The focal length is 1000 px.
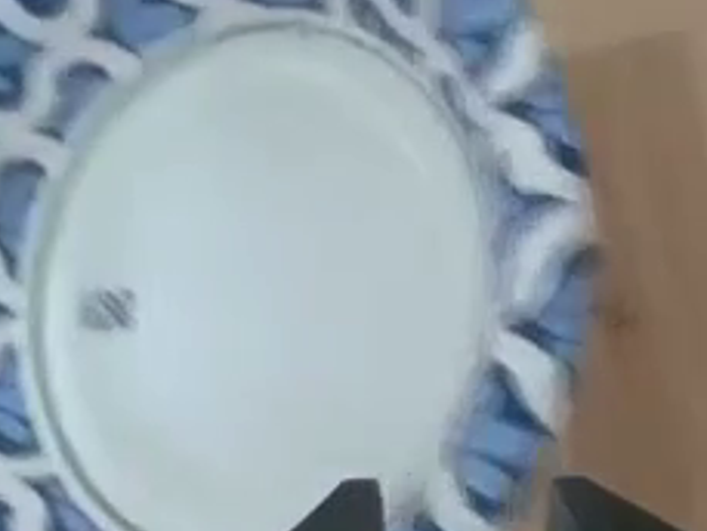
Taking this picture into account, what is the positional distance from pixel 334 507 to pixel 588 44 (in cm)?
15.4

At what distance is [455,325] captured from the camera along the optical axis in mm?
217

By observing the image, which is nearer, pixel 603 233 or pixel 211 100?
pixel 603 233

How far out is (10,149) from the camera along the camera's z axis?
10.02 inches

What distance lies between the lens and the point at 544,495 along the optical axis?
20.8 centimetres

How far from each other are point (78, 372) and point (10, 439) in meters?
0.024

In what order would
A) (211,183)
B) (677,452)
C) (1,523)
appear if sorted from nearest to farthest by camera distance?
(677,452) < (1,523) < (211,183)

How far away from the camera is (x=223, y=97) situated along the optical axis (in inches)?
10.05

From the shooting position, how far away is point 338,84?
0.798ft

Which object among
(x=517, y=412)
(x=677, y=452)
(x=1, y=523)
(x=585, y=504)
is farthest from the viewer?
(x=1, y=523)

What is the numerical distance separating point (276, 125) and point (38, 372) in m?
0.088

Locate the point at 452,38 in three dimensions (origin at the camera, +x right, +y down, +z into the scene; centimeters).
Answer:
(1.9, -4.2, 19.3)

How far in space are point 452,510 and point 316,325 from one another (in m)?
0.072

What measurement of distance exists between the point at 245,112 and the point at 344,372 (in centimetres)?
7.1

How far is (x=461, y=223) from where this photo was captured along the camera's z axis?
222mm

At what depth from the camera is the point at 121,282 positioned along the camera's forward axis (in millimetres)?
258

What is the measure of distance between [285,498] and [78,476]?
5.7 centimetres

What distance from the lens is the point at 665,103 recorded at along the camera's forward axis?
0.212 meters

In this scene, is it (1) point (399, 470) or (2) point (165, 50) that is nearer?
(1) point (399, 470)

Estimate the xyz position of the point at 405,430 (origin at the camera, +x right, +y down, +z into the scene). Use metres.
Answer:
(0.011, 0.036, 0.217)

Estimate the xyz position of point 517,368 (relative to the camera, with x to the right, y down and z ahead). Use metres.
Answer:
(0.028, 0.018, 0.172)

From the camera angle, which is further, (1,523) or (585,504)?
(1,523)

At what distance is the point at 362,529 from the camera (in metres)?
0.089
